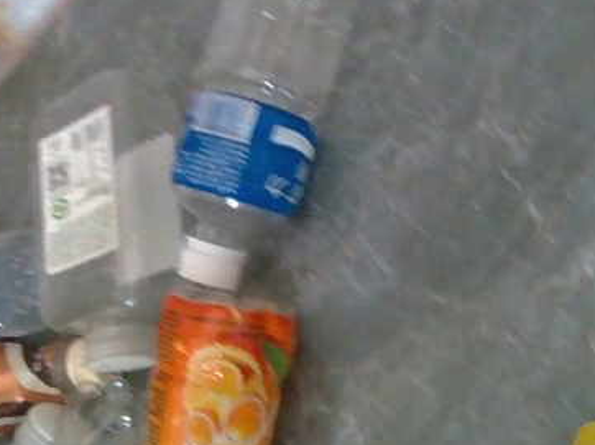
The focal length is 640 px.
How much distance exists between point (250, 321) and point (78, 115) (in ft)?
0.567

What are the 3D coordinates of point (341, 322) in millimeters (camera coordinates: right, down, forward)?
(20, 48, 310)

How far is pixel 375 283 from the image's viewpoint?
0.998 feet

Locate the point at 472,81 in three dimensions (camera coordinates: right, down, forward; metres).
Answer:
(0.079, -0.065, 0.298)

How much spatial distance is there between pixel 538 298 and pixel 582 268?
20mm

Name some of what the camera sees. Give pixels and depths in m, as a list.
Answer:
- white label [94, 209]: 0.343 m
- blue-labelled bottle [247, 135]: 0.287 m

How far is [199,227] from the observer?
31.1cm

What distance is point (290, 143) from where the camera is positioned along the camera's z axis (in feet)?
0.972

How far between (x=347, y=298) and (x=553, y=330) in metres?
0.091

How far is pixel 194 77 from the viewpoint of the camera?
15.48 inches

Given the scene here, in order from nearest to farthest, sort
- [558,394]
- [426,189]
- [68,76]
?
1. [558,394]
2. [426,189]
3. [68,76]

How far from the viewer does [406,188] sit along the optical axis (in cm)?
30.6

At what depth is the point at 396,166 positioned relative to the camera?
0.310m

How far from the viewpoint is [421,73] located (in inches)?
12.32

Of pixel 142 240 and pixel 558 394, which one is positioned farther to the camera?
pixel 142 240

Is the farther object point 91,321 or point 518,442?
point 91,321

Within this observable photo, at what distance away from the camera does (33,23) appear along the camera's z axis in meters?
0.491

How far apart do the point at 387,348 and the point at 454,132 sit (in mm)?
103
